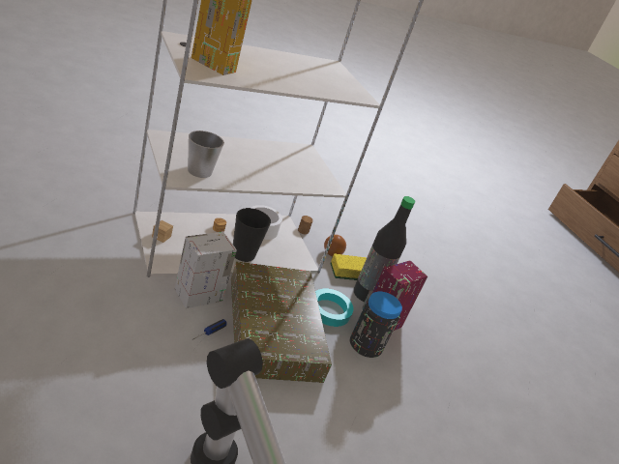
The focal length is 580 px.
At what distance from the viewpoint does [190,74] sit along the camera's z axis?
3.652 ft

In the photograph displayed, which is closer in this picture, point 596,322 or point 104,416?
point 104,416

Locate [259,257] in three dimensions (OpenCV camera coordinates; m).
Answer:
(-0.128, 0.066, 1.511)

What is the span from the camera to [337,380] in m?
1.252

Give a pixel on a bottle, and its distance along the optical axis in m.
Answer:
(384,249), 1.404 m

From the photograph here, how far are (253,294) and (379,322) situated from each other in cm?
28.7

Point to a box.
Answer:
[204,269]

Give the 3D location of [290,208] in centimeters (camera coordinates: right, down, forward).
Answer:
(-5.5, -6.9, 169.9)

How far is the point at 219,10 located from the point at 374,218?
91.7 cm

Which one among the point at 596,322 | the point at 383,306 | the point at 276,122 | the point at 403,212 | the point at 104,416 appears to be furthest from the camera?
the point at 276,122

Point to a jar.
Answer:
[375,324]

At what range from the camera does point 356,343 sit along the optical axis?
132.5 cm

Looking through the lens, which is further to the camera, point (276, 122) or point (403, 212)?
point (276, 122)

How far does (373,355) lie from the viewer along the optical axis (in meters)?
1.325

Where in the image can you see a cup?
(203, 156)

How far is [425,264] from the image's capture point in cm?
172.1

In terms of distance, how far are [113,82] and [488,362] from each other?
158.1cm

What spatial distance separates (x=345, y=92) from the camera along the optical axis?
4.213 ft

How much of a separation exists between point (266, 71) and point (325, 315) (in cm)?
57.0

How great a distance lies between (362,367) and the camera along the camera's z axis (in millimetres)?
1303

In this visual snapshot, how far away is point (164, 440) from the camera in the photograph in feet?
3.370
